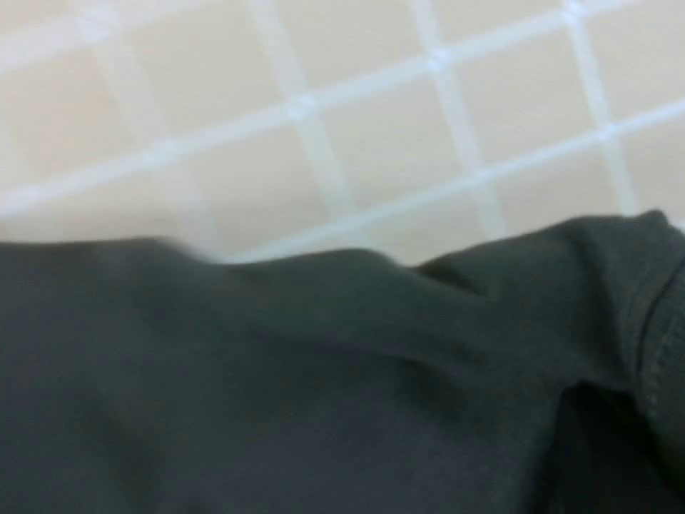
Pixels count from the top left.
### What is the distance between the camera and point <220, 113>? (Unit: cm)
about 21.0 cm

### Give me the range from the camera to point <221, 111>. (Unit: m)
about 0.210 m

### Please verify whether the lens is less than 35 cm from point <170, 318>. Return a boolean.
true

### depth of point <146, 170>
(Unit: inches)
about 8.3 in

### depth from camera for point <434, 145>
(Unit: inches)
about 8.5 in

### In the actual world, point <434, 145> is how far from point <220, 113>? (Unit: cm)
about 7.0 cm

